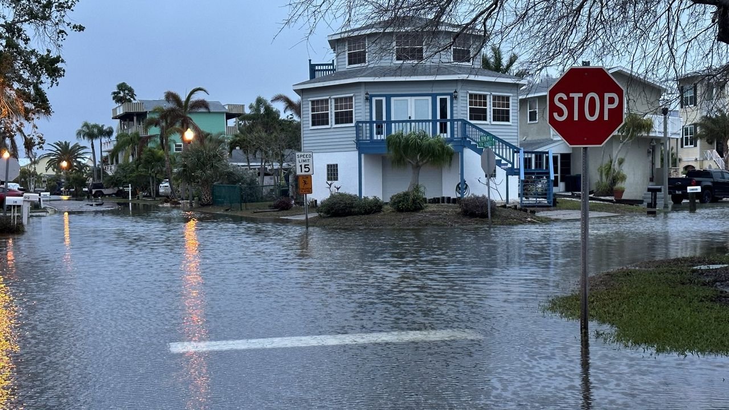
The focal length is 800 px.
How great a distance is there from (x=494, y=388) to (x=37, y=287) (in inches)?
361

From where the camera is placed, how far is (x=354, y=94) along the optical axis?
121ft

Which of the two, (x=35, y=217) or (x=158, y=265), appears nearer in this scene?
(x=158, y=265)

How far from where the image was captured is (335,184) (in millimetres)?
37500

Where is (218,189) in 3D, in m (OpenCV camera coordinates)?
(-8.80, -0.94, 47.91)

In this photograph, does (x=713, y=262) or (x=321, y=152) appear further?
(x=321, y=152)

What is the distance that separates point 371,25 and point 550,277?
5340 millimetres

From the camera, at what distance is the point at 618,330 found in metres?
8.55

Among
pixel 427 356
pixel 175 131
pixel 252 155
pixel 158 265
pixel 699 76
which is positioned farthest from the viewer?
pixel 252 155

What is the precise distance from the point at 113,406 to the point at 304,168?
2108 cm

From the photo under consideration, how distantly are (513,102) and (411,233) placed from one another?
1632 cm

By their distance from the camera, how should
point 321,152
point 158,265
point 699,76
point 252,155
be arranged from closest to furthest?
point 699,76 → point 158,265 → point 321,152 → point 252,155

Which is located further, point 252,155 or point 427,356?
point 252,155

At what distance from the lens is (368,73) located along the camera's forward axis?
3591 cm

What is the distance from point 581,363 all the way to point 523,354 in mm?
625

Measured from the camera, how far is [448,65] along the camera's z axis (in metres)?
38.0

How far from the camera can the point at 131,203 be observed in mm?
61906

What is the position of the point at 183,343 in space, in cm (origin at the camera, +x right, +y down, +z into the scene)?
(-194, 148, 850)

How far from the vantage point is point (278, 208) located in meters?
38.4

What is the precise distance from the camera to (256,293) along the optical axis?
39.7ft

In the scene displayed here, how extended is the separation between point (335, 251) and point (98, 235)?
10095mm

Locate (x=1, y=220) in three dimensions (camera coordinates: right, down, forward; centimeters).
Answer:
(-1224, 51, 2686)

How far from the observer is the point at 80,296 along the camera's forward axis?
471 inches
